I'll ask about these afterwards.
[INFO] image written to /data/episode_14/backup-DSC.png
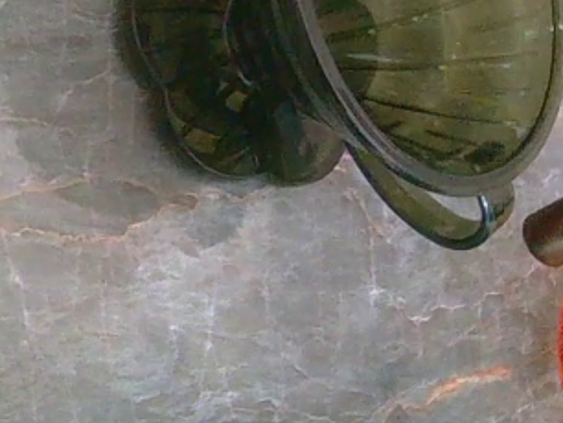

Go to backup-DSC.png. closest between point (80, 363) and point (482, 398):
point (80, 363)
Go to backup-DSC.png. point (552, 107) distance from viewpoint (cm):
19.7
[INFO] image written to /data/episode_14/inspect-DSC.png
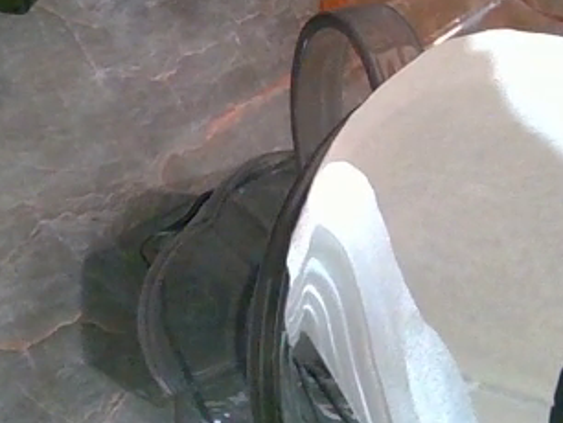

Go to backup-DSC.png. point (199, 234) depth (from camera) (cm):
22.3
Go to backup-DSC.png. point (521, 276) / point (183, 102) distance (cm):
19.0
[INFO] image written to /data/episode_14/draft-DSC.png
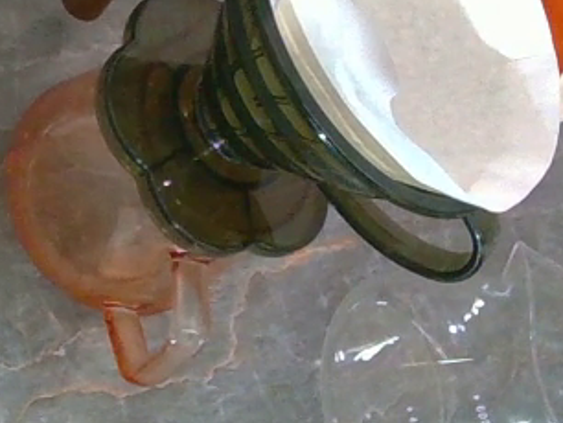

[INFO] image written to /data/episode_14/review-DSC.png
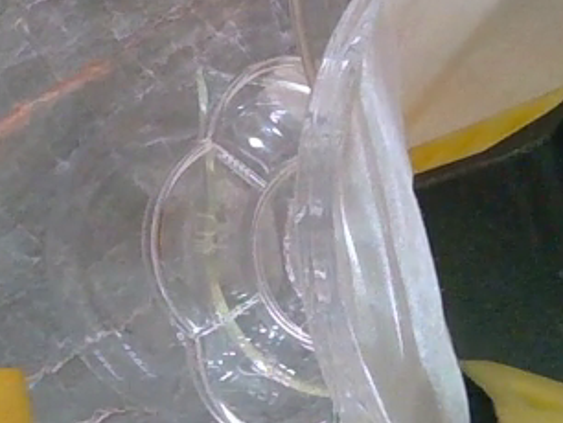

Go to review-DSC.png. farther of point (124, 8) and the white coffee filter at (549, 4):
point (124, 8)
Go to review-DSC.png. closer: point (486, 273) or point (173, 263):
point (486, 273)
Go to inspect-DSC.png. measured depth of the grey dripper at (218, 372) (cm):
18.2
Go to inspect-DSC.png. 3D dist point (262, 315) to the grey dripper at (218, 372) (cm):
7.4
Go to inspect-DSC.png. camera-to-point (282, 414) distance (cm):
11.1
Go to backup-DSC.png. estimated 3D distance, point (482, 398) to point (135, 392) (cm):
16.2
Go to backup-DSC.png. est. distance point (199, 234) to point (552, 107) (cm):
10.7
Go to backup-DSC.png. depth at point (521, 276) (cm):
33.2
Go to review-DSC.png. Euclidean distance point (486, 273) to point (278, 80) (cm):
20.0
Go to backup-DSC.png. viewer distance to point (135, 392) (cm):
20.8
